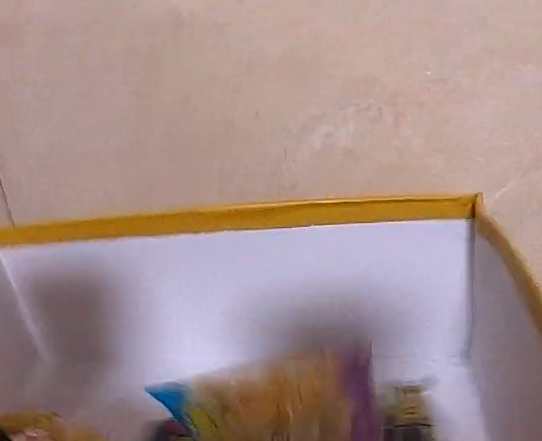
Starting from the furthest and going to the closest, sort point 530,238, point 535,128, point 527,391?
point 530,238
point 535,128
point 527,391

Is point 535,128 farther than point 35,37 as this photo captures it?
No

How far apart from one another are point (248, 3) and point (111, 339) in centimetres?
24.6

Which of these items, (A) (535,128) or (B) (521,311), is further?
(A) (535,128)

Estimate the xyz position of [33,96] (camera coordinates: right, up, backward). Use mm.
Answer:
(-181, 101, -345)

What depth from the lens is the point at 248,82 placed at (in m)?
0.31

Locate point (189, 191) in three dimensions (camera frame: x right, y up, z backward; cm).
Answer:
(-5.8, 2.1, -35.5)

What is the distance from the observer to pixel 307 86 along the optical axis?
1.008 ft

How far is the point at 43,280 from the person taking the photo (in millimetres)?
324

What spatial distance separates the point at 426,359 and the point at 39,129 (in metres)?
0.33

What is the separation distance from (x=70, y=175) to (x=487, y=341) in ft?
1.04

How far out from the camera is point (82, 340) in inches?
13.56

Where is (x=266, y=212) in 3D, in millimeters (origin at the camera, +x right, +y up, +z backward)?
(-3, 5, -279)

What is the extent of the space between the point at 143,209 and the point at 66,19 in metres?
0.16

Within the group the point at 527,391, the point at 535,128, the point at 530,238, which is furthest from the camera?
the point at 530,238

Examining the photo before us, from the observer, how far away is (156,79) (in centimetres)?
32.4

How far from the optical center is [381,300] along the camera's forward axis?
11.58 inches

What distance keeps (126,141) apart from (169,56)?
0.233 feet

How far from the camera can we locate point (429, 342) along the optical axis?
0.30 metres

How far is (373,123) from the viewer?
12.14 inches

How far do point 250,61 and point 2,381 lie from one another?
0.28 metres

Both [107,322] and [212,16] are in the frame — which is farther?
[107,322]

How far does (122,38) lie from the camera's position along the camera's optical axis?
31.6 centimetres
